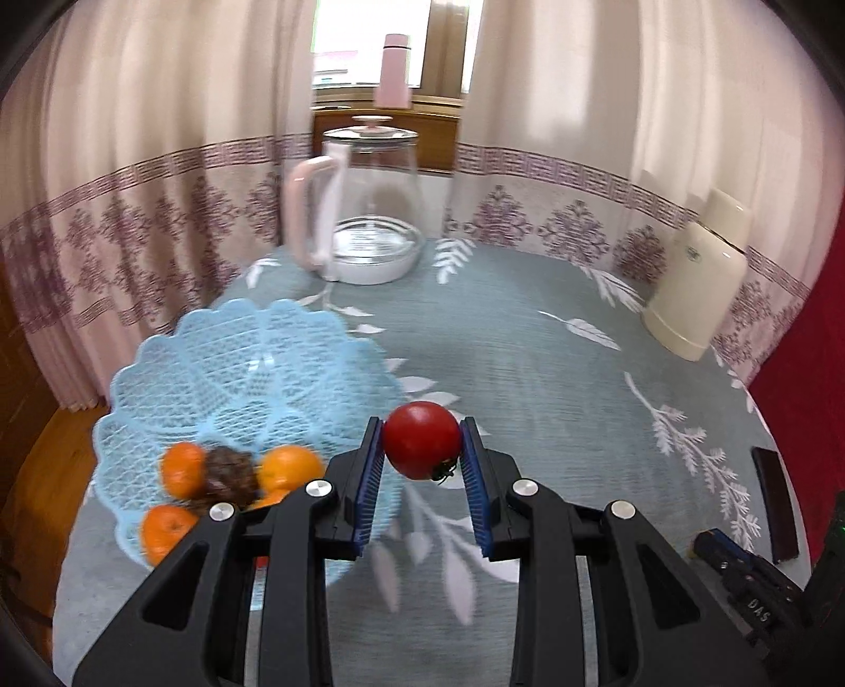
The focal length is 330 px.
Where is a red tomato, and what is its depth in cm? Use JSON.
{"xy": [421, 435], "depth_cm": 11.1}
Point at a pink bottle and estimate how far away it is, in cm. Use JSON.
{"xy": [391, 91], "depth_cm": 45.5}
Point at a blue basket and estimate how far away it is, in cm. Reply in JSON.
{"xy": [244, 378], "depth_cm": 24.1}
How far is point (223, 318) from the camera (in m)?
0.229
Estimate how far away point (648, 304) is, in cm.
42.3
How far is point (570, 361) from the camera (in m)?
0.322
